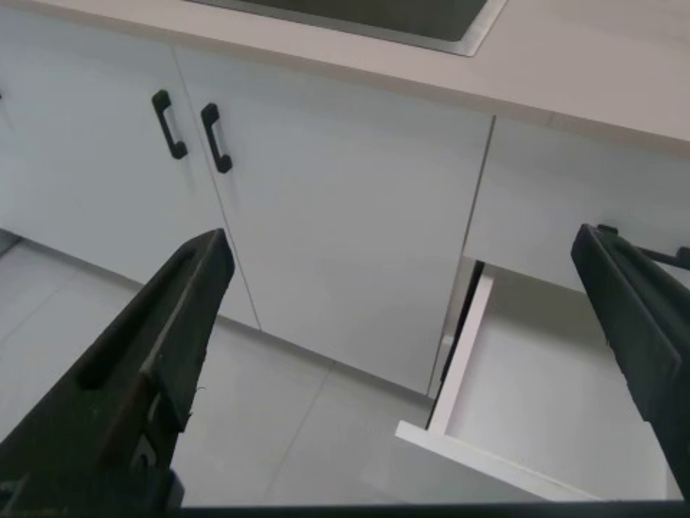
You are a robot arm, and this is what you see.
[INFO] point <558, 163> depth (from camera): 17.5 inches
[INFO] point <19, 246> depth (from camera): 49.1 inches
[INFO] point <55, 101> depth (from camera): 27.9 inches
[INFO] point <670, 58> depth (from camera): 18.7 inches
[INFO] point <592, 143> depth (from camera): 16.3 inches
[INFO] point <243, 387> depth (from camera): 39.8 inches
